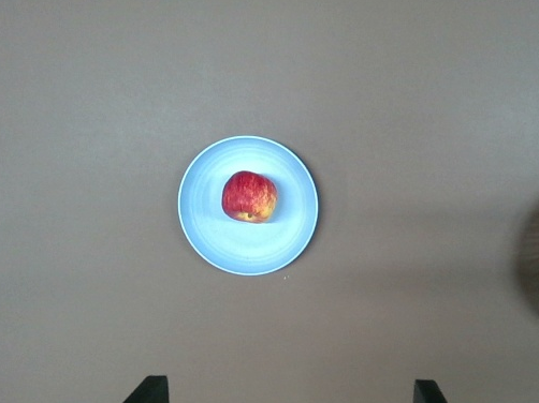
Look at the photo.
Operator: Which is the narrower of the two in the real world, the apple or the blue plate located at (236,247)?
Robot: the apple
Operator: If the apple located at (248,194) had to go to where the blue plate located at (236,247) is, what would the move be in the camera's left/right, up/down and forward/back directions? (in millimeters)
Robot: left: 32 mm, down: 67 mm and forward: 87 mm
